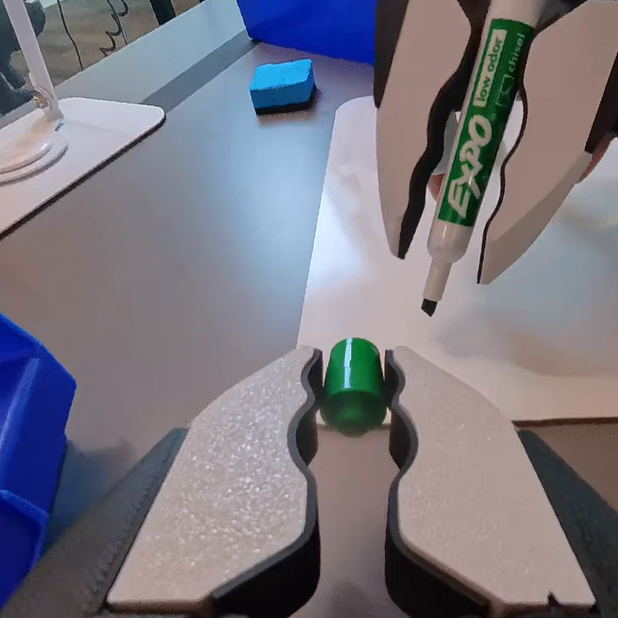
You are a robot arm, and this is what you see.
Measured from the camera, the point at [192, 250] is 312 mm away.
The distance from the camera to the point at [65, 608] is 60 mm.
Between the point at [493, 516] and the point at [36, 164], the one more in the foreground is the point at [493, 516].
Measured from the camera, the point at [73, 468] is 207 mm away.
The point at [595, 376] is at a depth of 182 mm.
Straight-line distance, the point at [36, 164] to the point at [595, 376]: 442 mm.
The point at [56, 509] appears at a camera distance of 193 mm.
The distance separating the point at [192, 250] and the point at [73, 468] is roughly 152 mm.
